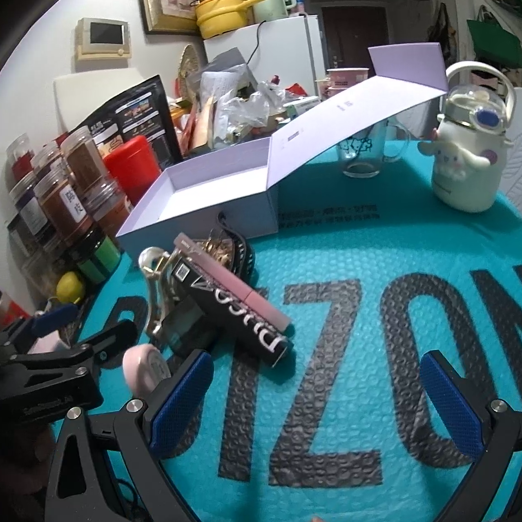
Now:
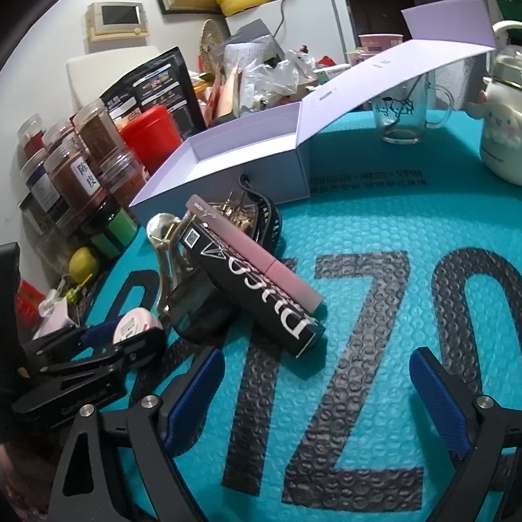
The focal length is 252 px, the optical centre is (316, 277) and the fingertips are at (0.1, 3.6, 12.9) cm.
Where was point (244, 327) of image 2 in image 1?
[227, 345]
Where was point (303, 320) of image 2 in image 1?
[276, 338]
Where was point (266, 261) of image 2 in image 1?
[245, 291]
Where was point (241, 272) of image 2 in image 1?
[226, 301]
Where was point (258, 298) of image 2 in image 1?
[240, 321]
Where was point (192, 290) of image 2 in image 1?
[180, 315]
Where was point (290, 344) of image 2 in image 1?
[267, 357]
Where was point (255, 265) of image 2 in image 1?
[236, 295]
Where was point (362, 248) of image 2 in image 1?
[322, 278]
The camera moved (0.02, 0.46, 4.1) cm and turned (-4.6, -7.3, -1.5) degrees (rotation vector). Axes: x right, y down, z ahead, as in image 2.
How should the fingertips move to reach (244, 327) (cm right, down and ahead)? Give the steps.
In image 1: (227, 345)
Lens distortion: too large to triangulate
Estimated depth ≈ 17.1 cm
Right of the camera ≈ -5.1 cm
Down from the camera ≈ 3.6 cm
Offset = (right, down, depth) - fingertips = (-5.1, 3.6, 17.1) - (0.1, 3.6, 12.9) = (-5.2, 0.0, 4.2) cm
Between the fingers? no
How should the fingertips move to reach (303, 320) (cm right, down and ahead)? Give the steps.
In image 1: (276, 338)
Lens distortion: small
Without the rotation = (276, 338) rotated by (4.6, 7.3, 1.5) degrees = (308, 316)
Shift in x = 308 - 303 = 5 px, too small to triangulate
Estimated depth ≈ 13.1 cm
Right of the camera = (x - centre x) · depth / focal length = (303 - 316) · 13.1 / 252 = -0.7 cm
Down from the camera = (y - centre y) · depth / focal length = (320 - 277) · 13.1 / 252 = 2.2 cm
Offset = (right, down, depth) - fingertips = (-0.7, 2.2, 13.1) - (0.1, 3.6, 12.9) = (-0.8, -1.4, 0.2) cm
Between the fingers? maybe
